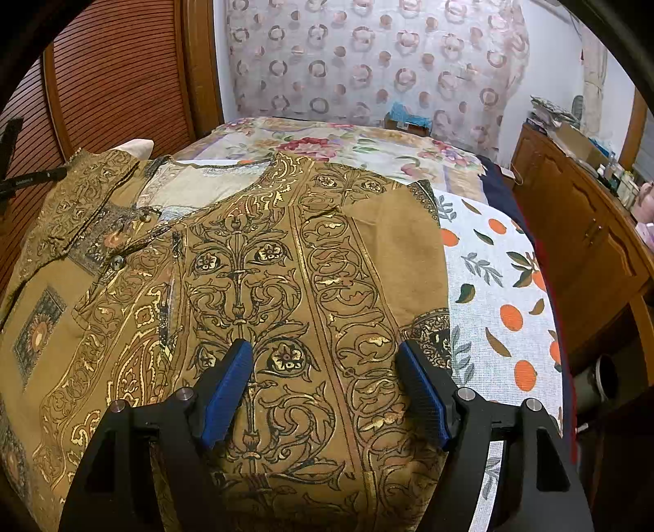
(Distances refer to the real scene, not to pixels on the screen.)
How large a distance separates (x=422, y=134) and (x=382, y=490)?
1748 mm

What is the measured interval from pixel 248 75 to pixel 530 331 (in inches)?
89.26

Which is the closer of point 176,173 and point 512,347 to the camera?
point 512,347

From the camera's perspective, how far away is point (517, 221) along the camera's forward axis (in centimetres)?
65.1

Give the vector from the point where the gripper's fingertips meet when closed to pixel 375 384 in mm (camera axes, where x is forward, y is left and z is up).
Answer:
(-18, -22, -12)

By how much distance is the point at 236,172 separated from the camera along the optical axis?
0.241m

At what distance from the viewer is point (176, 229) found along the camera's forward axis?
6.94 inches

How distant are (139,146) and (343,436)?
0.429 m

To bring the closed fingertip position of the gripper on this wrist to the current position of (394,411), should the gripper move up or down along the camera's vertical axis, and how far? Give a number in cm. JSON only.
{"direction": "down", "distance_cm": 2.3}

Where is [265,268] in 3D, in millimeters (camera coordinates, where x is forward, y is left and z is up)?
(153, 37, 7)

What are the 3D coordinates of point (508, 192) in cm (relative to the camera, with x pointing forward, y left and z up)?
(78.6, -73.5, 35.7)

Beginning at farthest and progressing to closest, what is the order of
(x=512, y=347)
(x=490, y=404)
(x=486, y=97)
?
(x=486, y=97)
(x=512, y=347)
(x=490, y=404)

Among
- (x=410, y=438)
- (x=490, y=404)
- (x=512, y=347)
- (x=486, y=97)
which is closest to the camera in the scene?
(x=490, y=404)

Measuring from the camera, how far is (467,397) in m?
0.071

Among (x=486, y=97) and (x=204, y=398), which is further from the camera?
(x=486, y=97)

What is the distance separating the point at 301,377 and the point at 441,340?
0.247 ft

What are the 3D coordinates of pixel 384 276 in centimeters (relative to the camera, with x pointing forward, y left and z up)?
(15.1, -3.6, 0.3)

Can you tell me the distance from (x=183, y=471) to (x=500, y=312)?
0.599ft

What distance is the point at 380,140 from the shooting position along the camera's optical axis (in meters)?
0.969

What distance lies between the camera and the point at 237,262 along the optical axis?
0.157 meters

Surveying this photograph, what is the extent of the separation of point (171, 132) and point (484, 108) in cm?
192.6

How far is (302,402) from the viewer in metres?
0.106

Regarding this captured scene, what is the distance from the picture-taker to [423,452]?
0.088 metres

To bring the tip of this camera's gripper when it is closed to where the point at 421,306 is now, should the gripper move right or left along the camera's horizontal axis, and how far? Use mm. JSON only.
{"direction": "right", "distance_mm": 53}

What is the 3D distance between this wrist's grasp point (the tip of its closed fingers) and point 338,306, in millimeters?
25

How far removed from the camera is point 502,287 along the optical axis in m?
0.153
